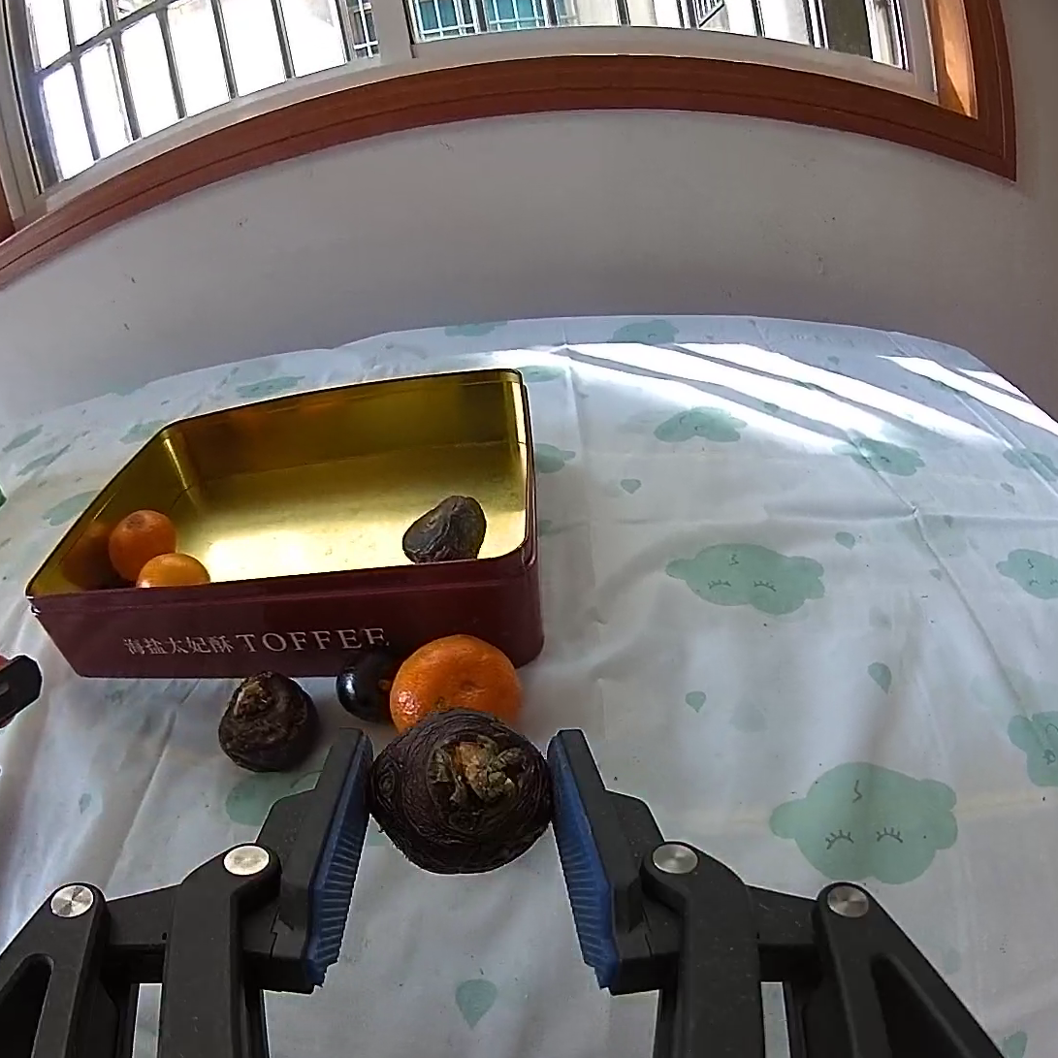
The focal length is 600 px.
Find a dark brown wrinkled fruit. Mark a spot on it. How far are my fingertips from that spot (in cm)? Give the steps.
Where the fingertips would meet: pixel (464, 760), depth: about 12.9 cm
Dark brown wrinkled fruit: pixel (460, 790), depth: about 10.5 cm
Forward = object depth - fingertip depth = 10.5 - 12.9 = -2.4 cm
Right of the fingertips: about -0.1 cm
Down from the fingertips: about -0.1 cm
Total distance = sqrt(forward^2 + right^2 + down^2) = sqrt((-2.4)^2 + (-0.1)^2 + (-0.1)^2) = 2.4 cm
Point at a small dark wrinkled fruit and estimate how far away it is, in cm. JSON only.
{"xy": [271, 716], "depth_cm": 19.5}
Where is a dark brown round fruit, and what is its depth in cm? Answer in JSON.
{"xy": [363, 686], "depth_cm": 20.2}
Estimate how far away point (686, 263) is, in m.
0.556
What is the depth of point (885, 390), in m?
0.361
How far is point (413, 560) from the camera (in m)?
0.257
